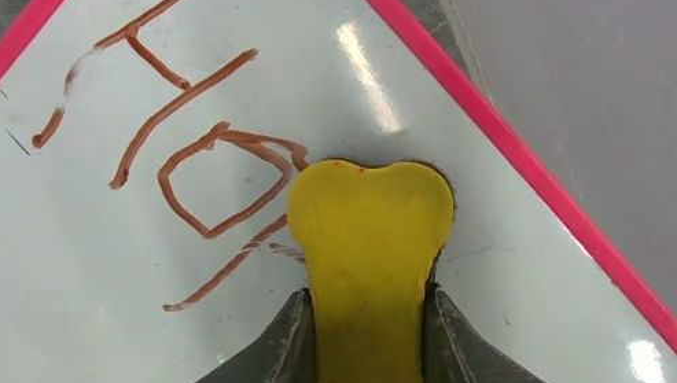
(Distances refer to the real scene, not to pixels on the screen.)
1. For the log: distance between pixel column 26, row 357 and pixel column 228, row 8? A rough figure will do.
around 11 centimeters
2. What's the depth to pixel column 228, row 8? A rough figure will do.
around 16 centimeters
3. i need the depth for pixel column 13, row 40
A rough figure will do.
around 16 centimeters
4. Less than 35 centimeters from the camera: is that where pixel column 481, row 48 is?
no
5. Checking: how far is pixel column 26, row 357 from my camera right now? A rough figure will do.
around 16 centimeters
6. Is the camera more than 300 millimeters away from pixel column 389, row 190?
no
